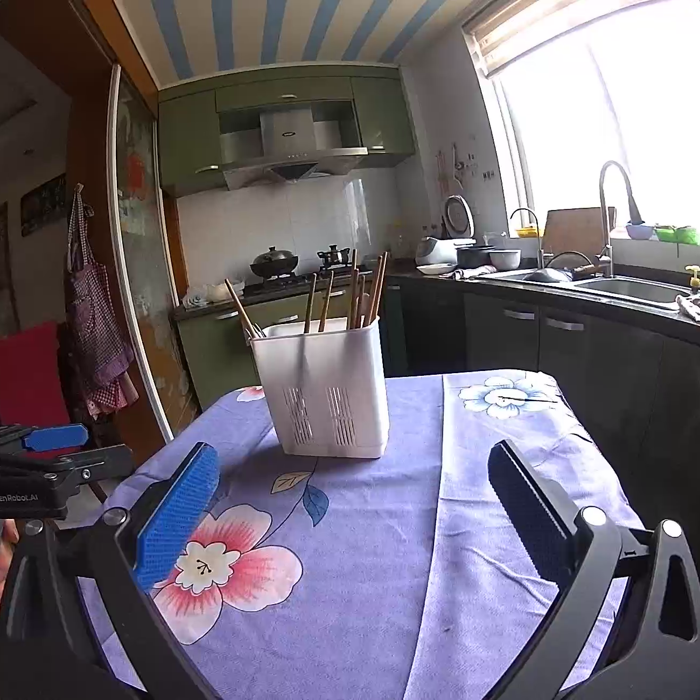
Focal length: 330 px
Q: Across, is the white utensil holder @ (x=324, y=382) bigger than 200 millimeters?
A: no
